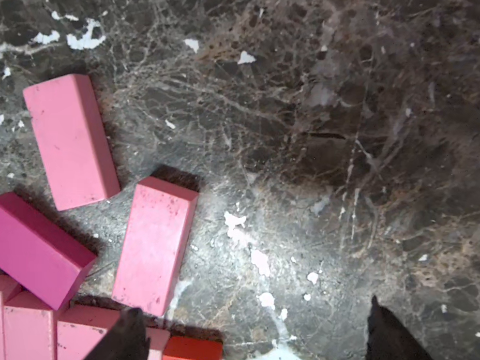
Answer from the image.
If the end effector travels 150 millimeters straight along where it's pointed, does it stop short of the magenta block at (14, 236)? Reply YES or NO.
NO
Gripper needs to go left or right to reach the magenta block at (14, 236)?
Left
